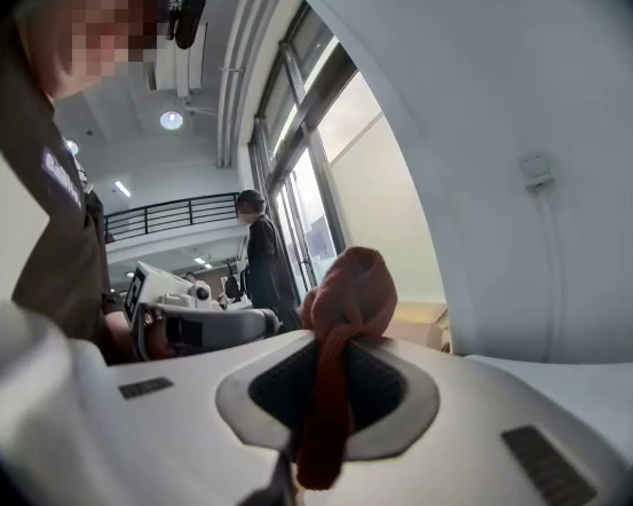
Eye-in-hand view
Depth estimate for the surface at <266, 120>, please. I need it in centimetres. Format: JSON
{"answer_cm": 302.5}

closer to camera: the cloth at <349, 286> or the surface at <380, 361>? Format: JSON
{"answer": "surface at <380, 361>"}

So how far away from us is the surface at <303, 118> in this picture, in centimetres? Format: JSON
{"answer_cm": 143.8}

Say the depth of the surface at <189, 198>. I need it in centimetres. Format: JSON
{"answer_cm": 409.6}

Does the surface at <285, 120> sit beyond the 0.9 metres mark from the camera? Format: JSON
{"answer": true}

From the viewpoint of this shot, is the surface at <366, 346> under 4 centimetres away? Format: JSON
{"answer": false}

